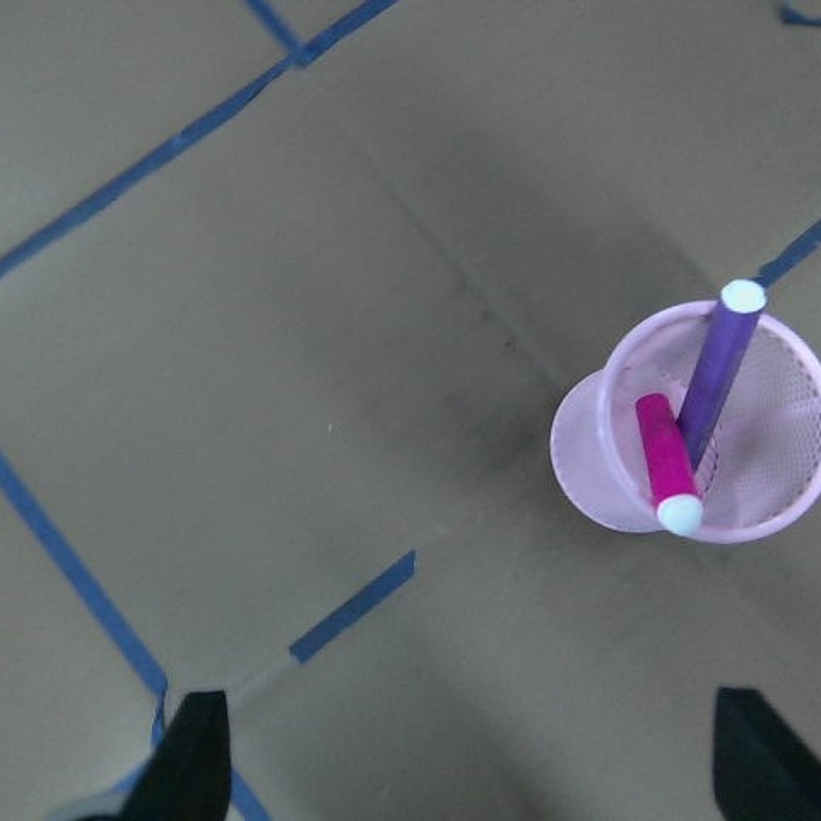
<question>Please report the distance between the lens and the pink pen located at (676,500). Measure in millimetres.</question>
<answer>278mm</answer>
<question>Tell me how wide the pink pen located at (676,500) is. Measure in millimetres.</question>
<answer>15mm</answer>
